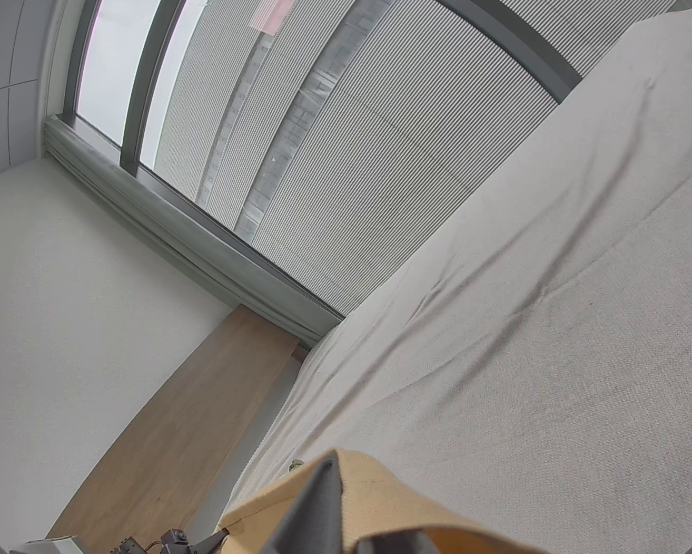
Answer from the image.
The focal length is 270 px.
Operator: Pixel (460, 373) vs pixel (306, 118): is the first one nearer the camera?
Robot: yes
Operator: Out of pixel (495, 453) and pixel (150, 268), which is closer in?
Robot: pixel (495, 453)
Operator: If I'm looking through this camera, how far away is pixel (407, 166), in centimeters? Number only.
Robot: 102.7
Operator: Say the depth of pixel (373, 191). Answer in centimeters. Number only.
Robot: 111.2
